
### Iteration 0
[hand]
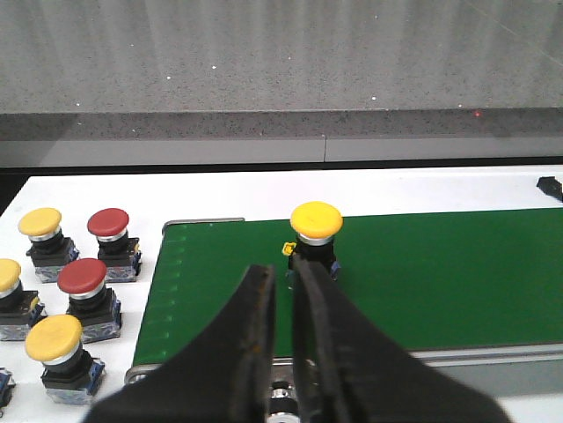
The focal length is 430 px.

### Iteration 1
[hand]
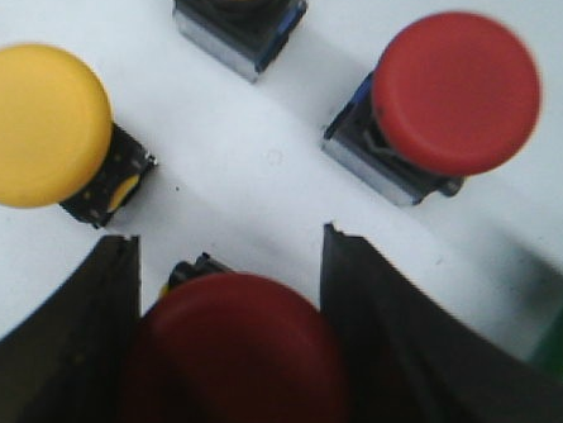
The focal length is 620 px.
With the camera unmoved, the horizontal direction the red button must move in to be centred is left.
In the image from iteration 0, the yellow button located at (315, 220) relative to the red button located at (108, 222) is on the right.
